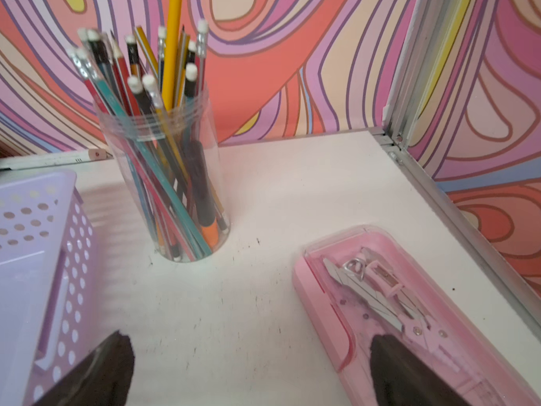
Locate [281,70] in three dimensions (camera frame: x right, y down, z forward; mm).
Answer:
(16, -184, 393)

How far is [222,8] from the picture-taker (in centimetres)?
33.7

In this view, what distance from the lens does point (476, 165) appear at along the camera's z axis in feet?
1.08

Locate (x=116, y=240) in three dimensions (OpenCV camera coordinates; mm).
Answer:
(-169, 38, 280)

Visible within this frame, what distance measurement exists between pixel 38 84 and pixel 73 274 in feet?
1.01

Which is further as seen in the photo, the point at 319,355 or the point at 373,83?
the point at 373,83

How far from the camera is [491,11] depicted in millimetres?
296

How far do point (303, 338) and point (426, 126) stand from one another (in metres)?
0.35

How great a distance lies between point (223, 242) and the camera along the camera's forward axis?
0.909 ft

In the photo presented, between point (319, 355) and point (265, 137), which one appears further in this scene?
point (265, 137)

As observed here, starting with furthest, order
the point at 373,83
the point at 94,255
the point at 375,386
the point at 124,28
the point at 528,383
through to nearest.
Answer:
the point at 373,83 > the point at 124,28 > the point at 94,255 > the point at 528,383 > the point at 375,386

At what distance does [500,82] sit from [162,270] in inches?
15.64

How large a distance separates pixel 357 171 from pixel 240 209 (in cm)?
17.1

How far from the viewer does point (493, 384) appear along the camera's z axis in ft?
0.62

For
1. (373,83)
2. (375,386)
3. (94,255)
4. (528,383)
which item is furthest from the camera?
(373,83)

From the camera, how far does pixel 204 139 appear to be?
0.20m

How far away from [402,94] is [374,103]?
1.67 inches

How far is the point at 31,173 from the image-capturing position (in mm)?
360

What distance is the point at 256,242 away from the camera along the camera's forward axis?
0.28 metres

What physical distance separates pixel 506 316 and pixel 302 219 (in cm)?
19.4

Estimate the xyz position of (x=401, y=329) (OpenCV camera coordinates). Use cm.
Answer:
(10.0, 9.1, 21.0)

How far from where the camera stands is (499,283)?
275 millimetres
